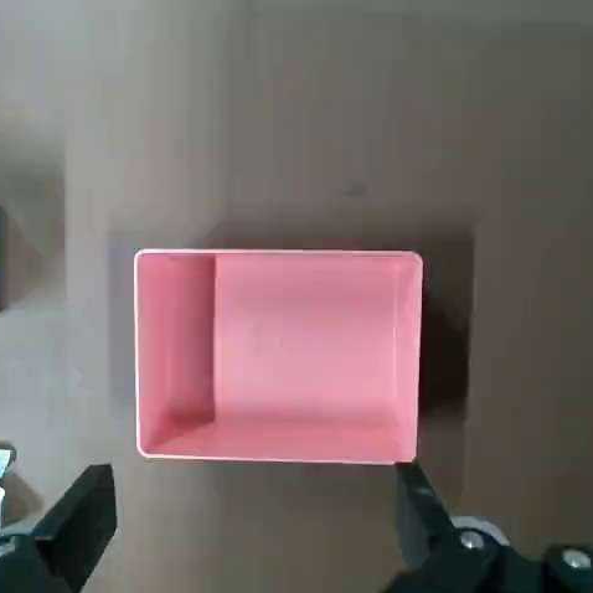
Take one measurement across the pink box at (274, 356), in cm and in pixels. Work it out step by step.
Actual size ≈ 27.9 cm
Edges: (136, 355), (420, 358)
Size in the image = √((420 − 136)² + (358 − 355)²) = 284 px
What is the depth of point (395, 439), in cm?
51.1
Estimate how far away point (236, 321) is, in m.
0.561
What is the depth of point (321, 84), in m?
0.524
